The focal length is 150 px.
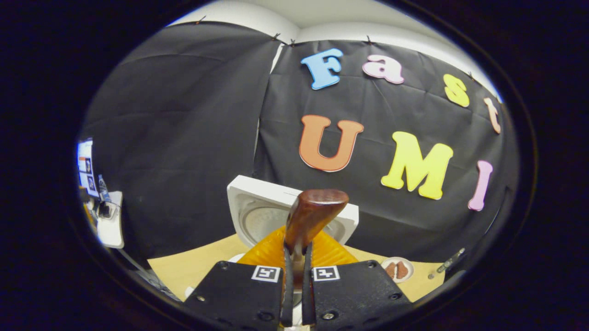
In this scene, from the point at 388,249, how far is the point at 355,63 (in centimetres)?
121.4

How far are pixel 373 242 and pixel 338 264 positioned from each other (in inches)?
29.54

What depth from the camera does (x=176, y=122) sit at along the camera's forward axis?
0.65m

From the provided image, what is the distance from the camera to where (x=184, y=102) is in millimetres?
632

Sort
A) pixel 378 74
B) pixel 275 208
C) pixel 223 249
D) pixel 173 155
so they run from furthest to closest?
pixel 173 155 > pixel 378 74 > pixel 223 249 > pixel 275 208

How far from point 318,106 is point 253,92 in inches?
15.16

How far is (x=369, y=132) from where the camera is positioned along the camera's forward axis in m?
0.64

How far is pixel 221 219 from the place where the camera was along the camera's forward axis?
841 mm

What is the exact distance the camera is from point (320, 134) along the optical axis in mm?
721

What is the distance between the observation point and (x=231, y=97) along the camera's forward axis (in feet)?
2.22

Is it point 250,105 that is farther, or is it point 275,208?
point 250,105

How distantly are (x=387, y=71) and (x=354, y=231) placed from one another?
1.04 metres

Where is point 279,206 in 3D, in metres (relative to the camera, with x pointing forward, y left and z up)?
(0.206, 0.023, -0.062)

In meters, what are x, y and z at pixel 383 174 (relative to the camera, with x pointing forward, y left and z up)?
(0.614, -0.417, -0.032)

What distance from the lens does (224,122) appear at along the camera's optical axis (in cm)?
70.8

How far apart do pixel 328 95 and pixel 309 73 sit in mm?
237

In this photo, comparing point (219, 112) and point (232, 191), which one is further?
point (219, 112)

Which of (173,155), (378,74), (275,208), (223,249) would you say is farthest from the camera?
(173,155)

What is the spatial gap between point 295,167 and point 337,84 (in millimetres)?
581

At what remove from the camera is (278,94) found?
2.607ft

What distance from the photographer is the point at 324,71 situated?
658 millimetres

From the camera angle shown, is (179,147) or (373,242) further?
(179,147)

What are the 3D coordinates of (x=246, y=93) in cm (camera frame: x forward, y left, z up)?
(69.1, 27.3, 47.8)
